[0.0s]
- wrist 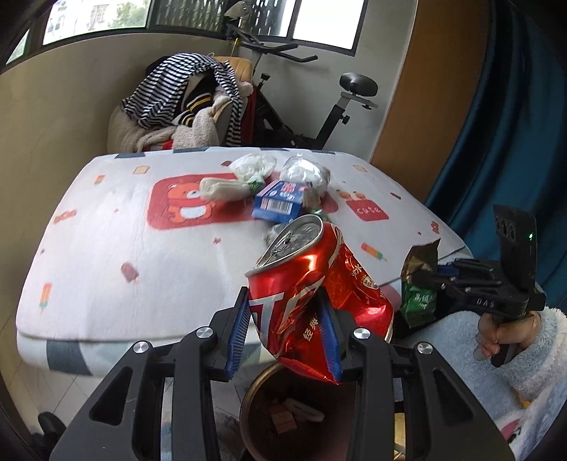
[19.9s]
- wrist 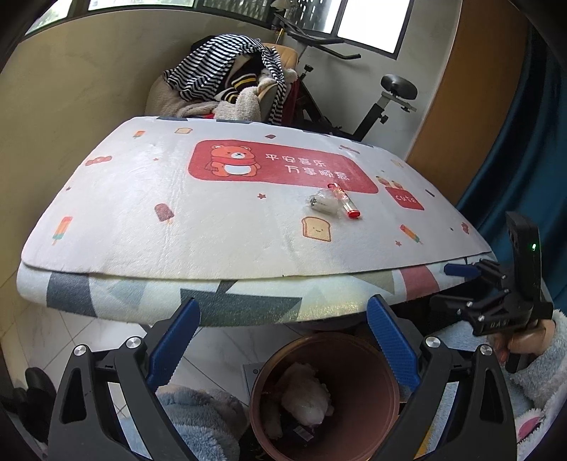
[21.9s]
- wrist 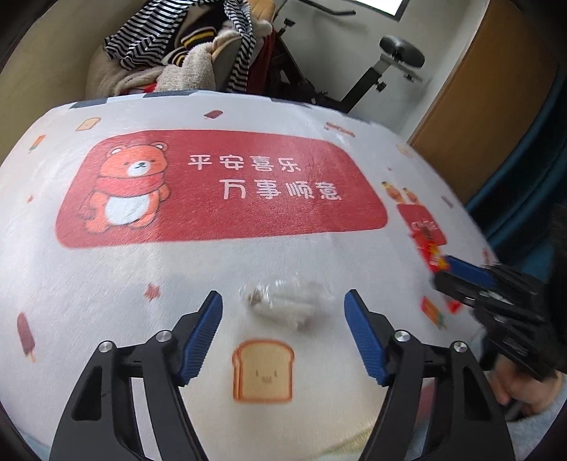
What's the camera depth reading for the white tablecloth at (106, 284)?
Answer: 119 millimeters
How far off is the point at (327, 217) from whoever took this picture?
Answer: 220 millimeters
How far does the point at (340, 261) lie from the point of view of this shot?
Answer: 192 millimeters
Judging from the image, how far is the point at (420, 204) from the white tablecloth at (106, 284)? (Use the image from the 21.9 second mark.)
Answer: 416 millimeters
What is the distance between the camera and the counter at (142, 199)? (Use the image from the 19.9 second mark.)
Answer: 258 millimeters
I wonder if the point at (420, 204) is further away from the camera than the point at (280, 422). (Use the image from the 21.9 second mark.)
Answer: yes
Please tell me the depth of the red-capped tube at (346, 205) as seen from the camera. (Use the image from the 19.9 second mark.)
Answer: 346 millimeters
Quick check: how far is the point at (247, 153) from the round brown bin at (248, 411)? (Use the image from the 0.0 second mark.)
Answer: 622 millimeters
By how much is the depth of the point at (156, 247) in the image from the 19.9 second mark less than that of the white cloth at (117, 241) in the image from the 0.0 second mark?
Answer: 62 millimeters
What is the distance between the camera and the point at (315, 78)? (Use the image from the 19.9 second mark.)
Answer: 1206 millimeters
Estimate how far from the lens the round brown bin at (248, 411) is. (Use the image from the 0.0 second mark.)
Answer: 270 millimeters
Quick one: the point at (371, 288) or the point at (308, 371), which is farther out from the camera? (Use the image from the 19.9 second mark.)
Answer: the point at (308, 371)
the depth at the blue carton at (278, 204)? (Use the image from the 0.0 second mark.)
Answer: 345 millimeters
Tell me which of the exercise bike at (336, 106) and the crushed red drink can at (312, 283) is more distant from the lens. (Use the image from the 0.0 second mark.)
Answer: the exercise bike
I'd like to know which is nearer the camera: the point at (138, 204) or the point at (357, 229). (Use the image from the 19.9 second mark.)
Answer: the point at (138, 204)
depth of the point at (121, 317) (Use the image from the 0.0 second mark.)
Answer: 195 millimeters
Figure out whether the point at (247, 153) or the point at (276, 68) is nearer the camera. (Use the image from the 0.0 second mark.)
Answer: the point at (247, 153)
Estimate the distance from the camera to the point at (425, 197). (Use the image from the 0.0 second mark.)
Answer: 754 millimeters
